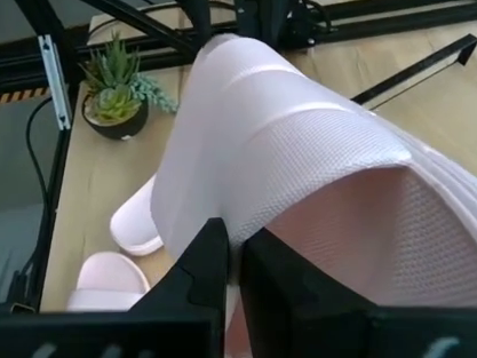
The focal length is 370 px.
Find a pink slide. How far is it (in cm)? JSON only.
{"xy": [113, 285], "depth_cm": 44.5}
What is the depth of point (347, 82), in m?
0.581
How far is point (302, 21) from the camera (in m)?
0.620
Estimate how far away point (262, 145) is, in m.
0.106
